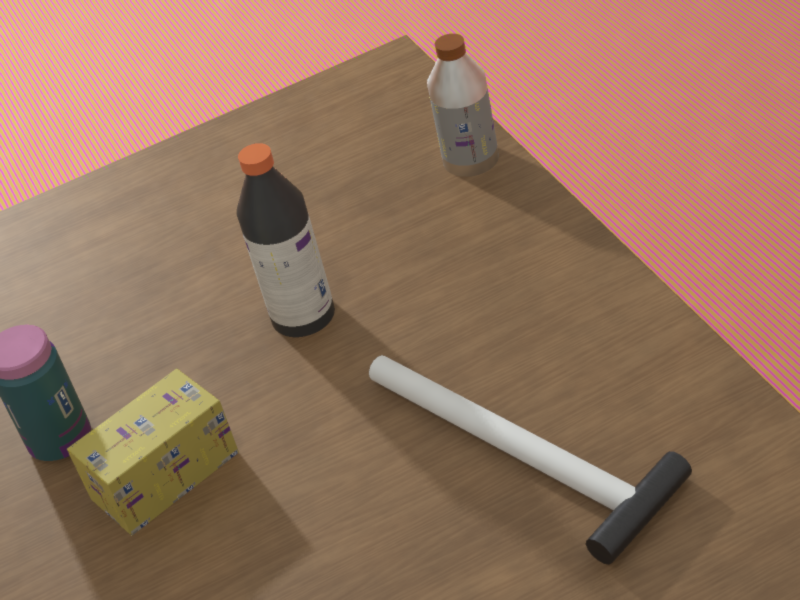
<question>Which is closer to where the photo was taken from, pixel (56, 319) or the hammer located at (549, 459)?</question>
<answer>The hammer located at (549, 459)</answer>
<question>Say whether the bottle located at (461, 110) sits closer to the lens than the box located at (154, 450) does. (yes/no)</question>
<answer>No</answer>
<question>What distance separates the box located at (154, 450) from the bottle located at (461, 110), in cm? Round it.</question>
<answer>49cm</answer>
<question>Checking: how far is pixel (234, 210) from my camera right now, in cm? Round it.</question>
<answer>167cm</answer>
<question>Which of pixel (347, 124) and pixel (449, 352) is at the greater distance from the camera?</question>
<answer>Pixel (347, 124)</answer>
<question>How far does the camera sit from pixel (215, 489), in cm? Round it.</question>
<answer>138cm</answer>
